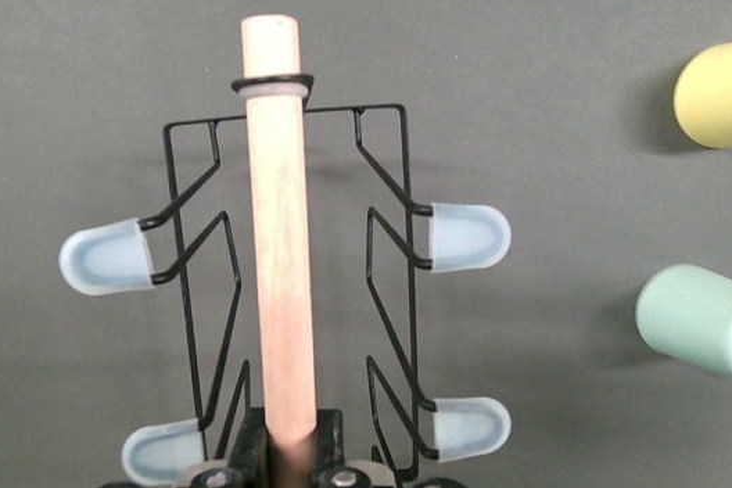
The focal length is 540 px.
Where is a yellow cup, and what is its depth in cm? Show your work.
Position in the image: (720, 99)
Opposite edges: (720, 45), (720, 147)
Size in pixels = 147 - 45 = 102 px
True size ≈ 7.1 cm
Distance = focal length × true size / size in pixels = 540 × 7.1 / 102 = 37.6 cm
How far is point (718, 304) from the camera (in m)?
0.352
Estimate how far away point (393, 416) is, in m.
0.424
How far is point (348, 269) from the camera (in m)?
0.405
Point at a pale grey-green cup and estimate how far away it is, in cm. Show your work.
Position in the image: (702, 318)
Opposite edges: (695, 363), (723, 277)
Size in pixels = √((723 - 695)² + (363 - 277)²) = 90 px
True size ≈ 6.5 cm
Distance = focal length × true size / size in pixels = 540 × 6.5 / 90 = 39.0 cm
